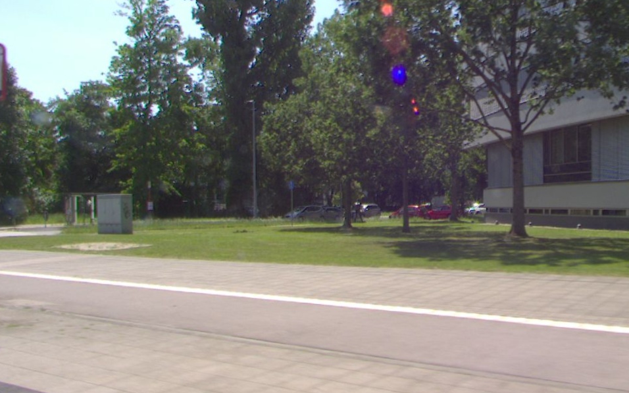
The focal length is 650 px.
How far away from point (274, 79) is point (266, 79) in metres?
1.18

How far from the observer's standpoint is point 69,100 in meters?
72.2

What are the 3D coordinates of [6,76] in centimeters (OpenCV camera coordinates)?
(-344, -132, 827)

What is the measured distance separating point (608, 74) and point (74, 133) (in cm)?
6299

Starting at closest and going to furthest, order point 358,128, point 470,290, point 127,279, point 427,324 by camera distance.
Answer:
point 427,324
point 470,290
point 127,279
point 358,128

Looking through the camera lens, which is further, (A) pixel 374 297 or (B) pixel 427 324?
(A) pixel 374 297

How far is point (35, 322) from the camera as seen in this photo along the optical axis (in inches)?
315

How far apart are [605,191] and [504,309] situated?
22.3 m

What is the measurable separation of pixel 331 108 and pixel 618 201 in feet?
45.6

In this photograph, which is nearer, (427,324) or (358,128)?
(427,324)

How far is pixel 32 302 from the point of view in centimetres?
964

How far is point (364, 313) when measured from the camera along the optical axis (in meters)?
7.54

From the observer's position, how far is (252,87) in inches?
2607

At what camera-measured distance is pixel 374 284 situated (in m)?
9.78

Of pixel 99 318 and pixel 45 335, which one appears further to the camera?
pixel 99 318

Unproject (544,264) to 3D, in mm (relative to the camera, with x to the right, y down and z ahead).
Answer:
(4164, 1200, 11209)

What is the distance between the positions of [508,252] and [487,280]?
4631 mm

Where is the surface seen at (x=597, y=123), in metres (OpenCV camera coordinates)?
(12.68, -3.21, 27.44)

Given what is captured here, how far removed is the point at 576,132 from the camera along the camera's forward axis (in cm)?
2899

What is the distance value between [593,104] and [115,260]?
20486 millimetres

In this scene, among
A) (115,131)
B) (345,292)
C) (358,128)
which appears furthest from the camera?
(115,131)

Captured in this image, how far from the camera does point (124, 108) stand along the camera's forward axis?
63.9 meters

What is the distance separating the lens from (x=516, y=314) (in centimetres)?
694
